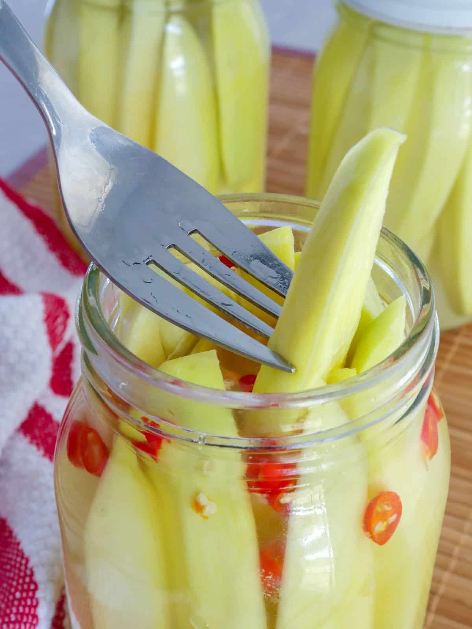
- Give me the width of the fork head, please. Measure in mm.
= 27
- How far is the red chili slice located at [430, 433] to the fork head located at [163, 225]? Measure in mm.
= 72
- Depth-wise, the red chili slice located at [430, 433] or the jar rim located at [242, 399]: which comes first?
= jar rim
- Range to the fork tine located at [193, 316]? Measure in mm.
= 236
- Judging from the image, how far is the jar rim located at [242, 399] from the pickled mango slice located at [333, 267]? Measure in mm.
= 29
